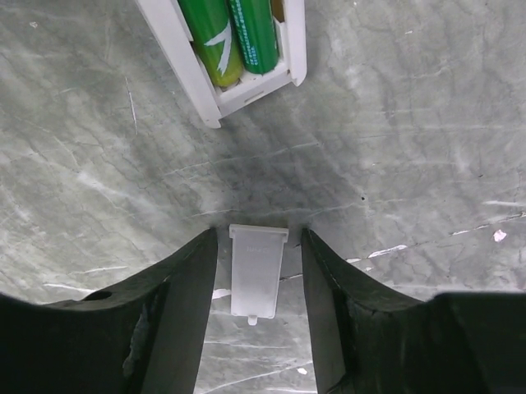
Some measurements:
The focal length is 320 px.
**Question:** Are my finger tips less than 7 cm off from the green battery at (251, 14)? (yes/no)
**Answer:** no

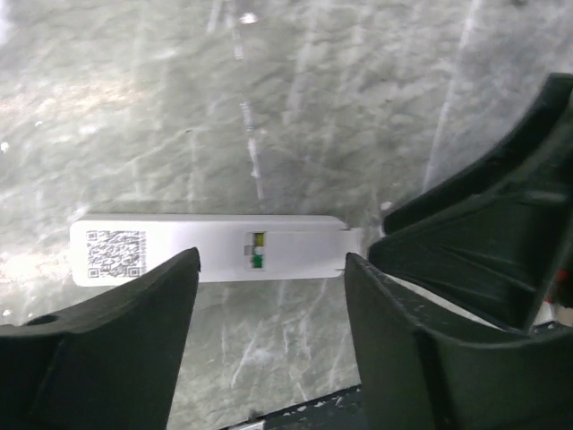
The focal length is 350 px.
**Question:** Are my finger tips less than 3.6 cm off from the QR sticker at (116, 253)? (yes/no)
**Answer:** no

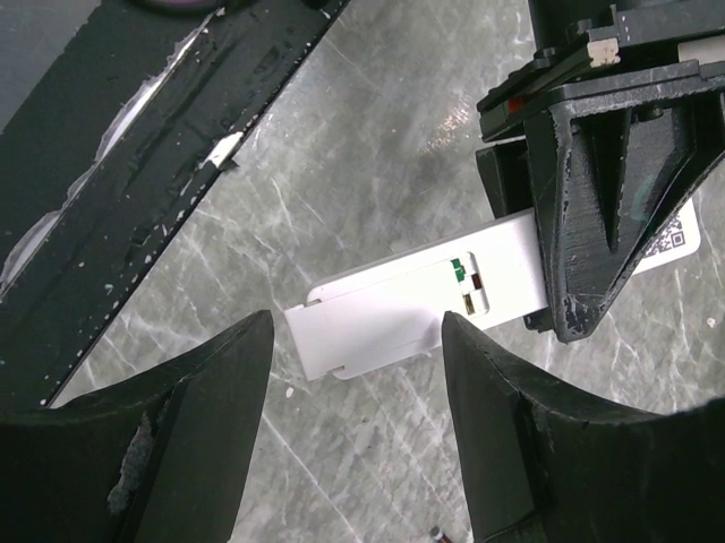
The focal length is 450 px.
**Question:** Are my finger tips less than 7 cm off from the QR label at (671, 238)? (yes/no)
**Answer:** no

